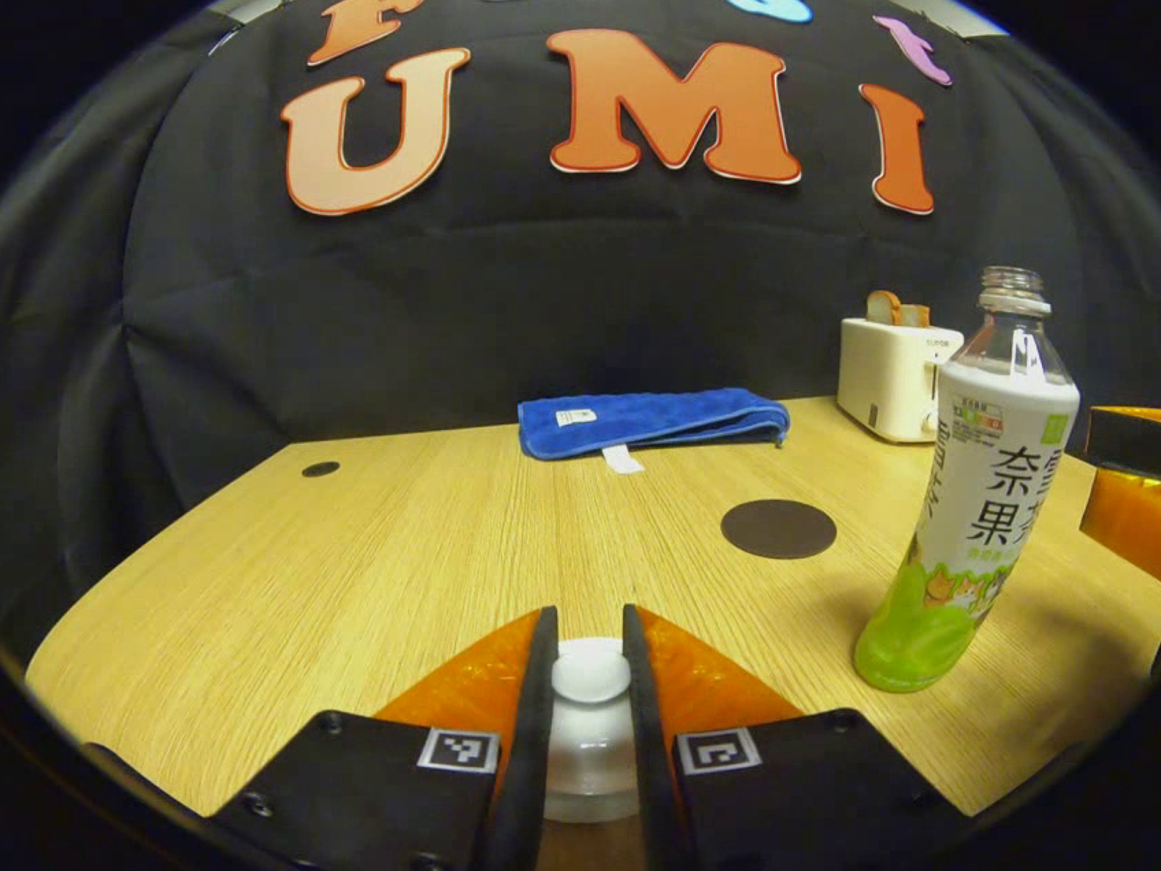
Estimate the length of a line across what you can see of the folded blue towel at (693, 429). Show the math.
True size ≈ 35.1 cm
Opposite edges: (518, 437), (789, 426)
Size in the image = √((789 - 518)² + (437 - 426)²) = 271 px
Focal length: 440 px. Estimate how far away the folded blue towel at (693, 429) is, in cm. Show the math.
Depth = focal length · true size / size in the image = 440 · 35.1 / 271 = 57.0 cm
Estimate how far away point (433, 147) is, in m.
0.464
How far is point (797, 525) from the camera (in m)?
0.327
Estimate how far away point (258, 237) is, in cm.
46.5
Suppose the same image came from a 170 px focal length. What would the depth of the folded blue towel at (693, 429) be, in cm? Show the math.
Depth = focal length · true size / size in the image = 170 · 35.1 / 271 = 22.0 cm
